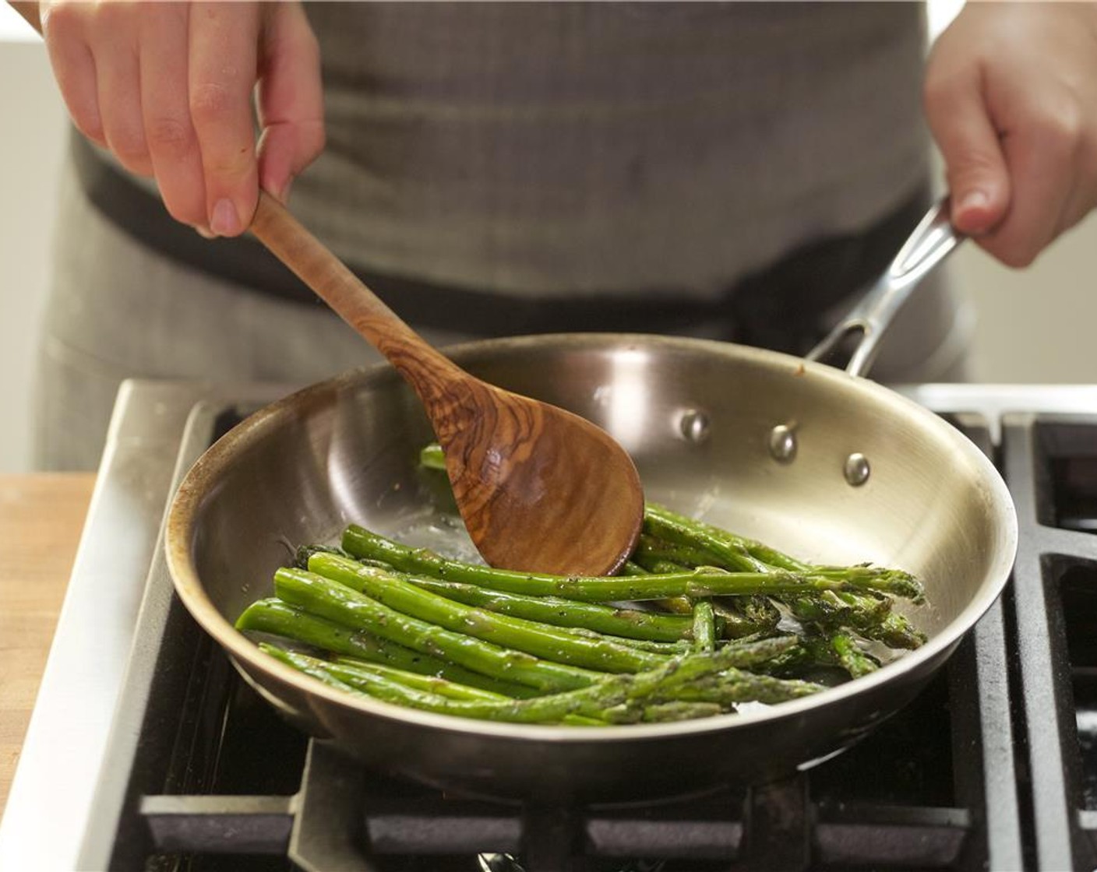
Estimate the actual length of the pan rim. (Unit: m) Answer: 0.240 m.
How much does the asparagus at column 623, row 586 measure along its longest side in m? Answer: 0.183 m.
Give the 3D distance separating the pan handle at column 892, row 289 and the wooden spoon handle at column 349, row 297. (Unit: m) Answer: 0.196 m.
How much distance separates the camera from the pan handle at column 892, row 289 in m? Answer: 0.771 m.
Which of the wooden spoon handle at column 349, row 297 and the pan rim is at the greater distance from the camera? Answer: The wooden spoon handle.
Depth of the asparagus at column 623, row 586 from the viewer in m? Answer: 0.680 m.
